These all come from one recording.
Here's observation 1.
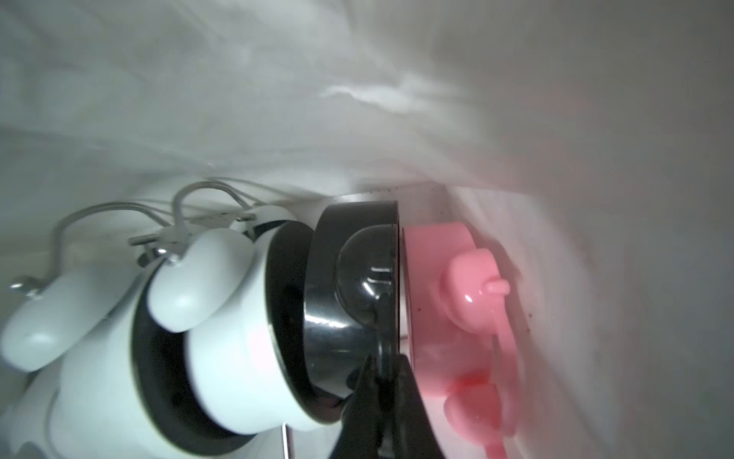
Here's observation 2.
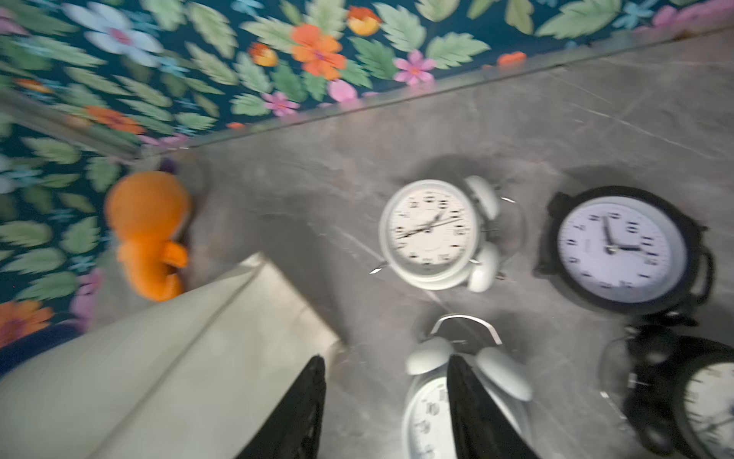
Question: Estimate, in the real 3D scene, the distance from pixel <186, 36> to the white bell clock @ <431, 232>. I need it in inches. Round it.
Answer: Approximately 16 inches

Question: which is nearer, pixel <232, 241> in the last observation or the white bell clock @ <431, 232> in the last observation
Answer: The white bell clock @ <431, 232> in the last observation

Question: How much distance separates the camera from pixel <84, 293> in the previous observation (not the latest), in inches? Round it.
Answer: Approximately 4 inches

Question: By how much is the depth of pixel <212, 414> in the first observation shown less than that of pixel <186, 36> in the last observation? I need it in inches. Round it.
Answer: 9 inches

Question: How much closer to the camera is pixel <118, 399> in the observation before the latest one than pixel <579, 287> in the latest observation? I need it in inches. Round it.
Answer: 5 inches

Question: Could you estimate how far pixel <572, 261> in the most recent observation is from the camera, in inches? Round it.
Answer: Approximately 9 inches

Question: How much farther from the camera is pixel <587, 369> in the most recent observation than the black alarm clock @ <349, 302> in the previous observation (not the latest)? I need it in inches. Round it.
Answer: 5 inches

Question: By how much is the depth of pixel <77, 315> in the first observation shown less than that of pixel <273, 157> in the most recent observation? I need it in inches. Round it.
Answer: 14 inches

